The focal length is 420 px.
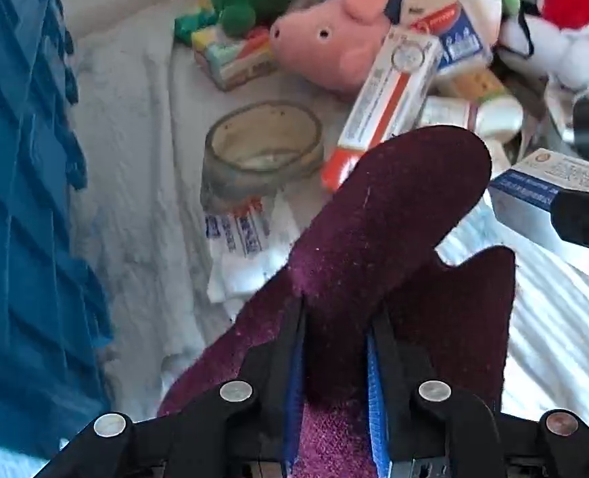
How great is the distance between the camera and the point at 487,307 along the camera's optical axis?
107 mm

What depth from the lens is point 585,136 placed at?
285 millimetres

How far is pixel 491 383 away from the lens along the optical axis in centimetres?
10.9

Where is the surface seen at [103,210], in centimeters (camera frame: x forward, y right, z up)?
(36.7, -18.2, 2.4)

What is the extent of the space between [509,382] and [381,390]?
20.4cm

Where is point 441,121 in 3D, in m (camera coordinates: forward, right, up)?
(0.314, 0.119, 0.095)

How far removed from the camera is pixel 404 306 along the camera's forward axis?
0.373 ft

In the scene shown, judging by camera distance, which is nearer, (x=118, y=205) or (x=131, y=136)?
(x=118, y=205)

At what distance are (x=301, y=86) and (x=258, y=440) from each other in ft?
1.330

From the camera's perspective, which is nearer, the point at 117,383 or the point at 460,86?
the point at 117,383

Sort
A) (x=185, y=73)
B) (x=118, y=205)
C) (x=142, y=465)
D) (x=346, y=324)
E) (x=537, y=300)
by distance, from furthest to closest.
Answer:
(x=185, y=73), (x=118, y=205), (x=537, y=300), (x=346, y=324), (x=142, y=465)

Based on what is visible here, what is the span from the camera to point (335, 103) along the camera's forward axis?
401 mm

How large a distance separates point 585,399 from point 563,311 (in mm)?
68

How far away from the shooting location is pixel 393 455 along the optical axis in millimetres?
65

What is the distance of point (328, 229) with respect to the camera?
0.121 metres

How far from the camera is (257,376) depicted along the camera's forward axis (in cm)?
8.7

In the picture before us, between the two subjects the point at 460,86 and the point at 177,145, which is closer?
the point at 460,86

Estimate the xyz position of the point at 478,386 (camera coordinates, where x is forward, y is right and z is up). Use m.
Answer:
(0.109, 0.053, -0.045)

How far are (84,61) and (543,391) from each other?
0.698m

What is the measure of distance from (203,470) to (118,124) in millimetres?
453

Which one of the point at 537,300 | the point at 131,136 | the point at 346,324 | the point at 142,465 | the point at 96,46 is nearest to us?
the point at 142,465

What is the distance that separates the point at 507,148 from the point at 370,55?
149mm

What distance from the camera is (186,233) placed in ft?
1.064
